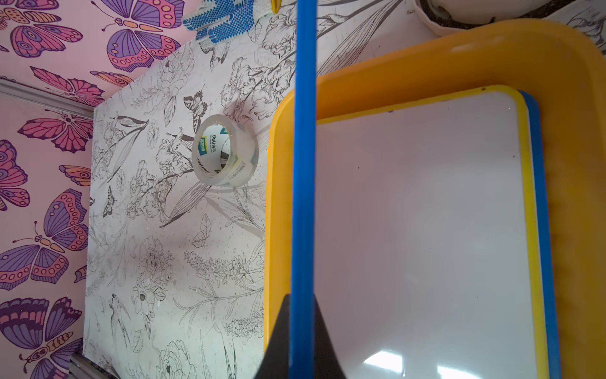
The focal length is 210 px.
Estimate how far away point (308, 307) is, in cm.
6.0
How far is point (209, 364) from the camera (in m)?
0.365
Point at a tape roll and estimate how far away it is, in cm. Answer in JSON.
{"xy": [228, 172], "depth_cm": 31.1}
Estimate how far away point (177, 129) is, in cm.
46.3
